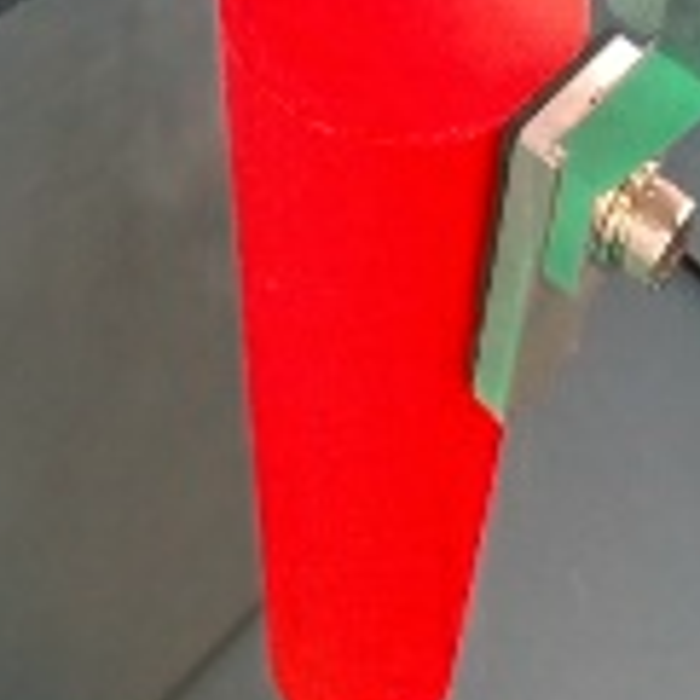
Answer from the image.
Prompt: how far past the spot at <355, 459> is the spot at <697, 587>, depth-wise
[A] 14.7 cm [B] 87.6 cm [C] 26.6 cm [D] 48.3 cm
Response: [C]

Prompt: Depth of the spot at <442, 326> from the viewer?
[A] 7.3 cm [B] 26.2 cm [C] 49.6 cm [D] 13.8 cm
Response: [D]

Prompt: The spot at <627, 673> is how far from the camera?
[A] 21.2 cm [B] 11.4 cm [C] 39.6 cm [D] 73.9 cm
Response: [C]

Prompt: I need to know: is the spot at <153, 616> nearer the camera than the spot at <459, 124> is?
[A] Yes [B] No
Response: [B]

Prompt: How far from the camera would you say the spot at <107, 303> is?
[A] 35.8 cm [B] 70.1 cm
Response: [A]

